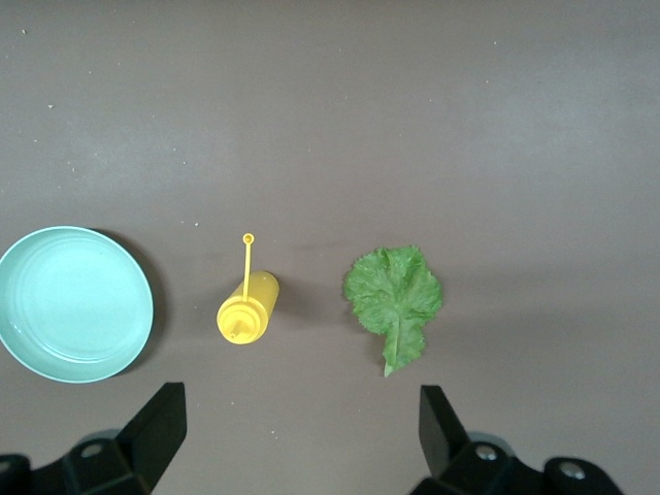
After rotating the image a quarter turn to the left, would the yellow sauce bottle @ (243,315) sit below or above the lettuce leaf?
below

Suppose the yellow sauce bottle @ (243,315) gets packed so it sits right over the lettuce leaf. In the photo, does the yellow sauce bottle @ (243,315) move right or left?
right

